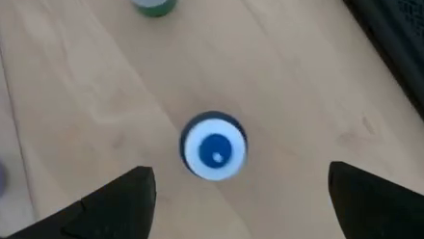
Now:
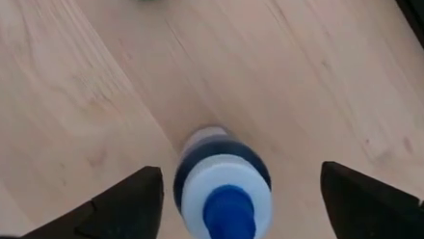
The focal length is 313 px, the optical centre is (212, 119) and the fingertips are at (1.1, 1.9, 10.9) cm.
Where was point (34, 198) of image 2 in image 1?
[68, 175]
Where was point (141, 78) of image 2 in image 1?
[151, 79]
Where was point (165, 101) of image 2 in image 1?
[170, 97]
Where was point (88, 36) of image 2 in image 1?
[109, 46]
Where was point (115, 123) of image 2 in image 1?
[131, 114]
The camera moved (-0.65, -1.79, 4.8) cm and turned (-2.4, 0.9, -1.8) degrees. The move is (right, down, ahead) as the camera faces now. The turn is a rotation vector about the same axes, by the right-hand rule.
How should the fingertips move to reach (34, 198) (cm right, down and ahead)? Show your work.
Match in image 1: (68, 175)
Lens distortion: small
Without the rotation = (68, 175) rotated by (2.4, -0.9, 1.8) degrees = (61, 157)
Shift in y = 157 - 198 = -41 px
Pixels from centre = 157 - 119 = 38 px
Depth = (focal length * move down - pixels from centre * move ahead) / shift = (313 * (-1.79) - 38 * 4.8) / (-41) = (-560.27 - 182.4) / (-41) = -742.67 / (-41) = 18.1 cm
Right of the camera = (x - centre x) * depth / focal length = (34 - 212) * 18.1 / 313 = -10.3 cm
Down from the camera = (y - centre y) * depth / focal length = (198 - 119) * 18.1 / 313 = 4.6 cm
From the fingertips = (right, down, depth) - fingertips = (-10.3, 4.6, 18.1) - (1.1, 1.9, 10.9) = (-11.4, 2.7, 7.2) cm
Between the fingers? no
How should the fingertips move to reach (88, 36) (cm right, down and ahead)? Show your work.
Match in image 1: (109, 46)
Lens distortion: small
Without the rotation = (109, 46) rotated by (2.4, -0.9, 1.8) degrees = (105, 28)
Shift in x = 105 - 88 = 17 px
Pixels from centre = 105 - 212 = -107 px
Depth = (focal length * move right - pixels from centre * move ahead) / shift = (313 * (-0.65) - (-107) * 4.8) / 17 = (-203.45 - (-513.6)) / 17 = 310.15 / 17 = 18.2 cm
Right of the camera = (x - centre x) * depth / focal length = (88 - 212) * 18.2 / 313 = -7.2 cm
Down from the camera = (y - centre y) * depth / focal length = (36 - 119) * 18.2 / 313 = -4.8 cm
From the fingertips = (right, down, depth) - fingertips = (-7.2, -4.8, 18.2) - (1.1, 1.9, 10.9) = (-8.3, -6.7, 7.3) cm
Between the fingers? no
